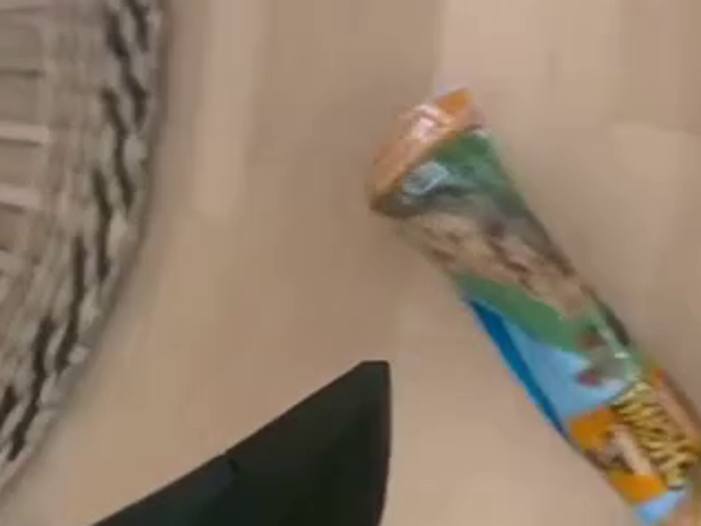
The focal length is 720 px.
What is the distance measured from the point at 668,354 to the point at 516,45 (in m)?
0.098

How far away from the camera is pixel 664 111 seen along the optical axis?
0.614 feet

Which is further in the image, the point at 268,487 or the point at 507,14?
the point at 507,14

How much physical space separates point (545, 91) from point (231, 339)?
11.1 cm

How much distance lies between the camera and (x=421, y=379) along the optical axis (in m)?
0.205

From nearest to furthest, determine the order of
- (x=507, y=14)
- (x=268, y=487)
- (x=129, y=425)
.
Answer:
(x=268, y=487) < (x=507, y=14) < (x=129, y=425)

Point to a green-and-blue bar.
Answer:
[547,323]

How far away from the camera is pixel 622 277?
194 millimetres

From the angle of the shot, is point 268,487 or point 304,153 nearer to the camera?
point 268,487

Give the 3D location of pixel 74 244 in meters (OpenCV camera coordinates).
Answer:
(-0.069, -0.005, 0.200)

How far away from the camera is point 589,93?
0.621 ft

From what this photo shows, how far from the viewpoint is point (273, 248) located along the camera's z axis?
205 millimetres

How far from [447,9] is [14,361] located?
5.69 inches

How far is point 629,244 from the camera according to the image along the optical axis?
7.58 inches

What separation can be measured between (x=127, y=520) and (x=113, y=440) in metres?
0.158

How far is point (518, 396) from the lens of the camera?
0.203 metres

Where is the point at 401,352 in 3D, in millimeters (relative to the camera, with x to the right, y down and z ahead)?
(15, 26, 205)

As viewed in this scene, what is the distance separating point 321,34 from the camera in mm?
196
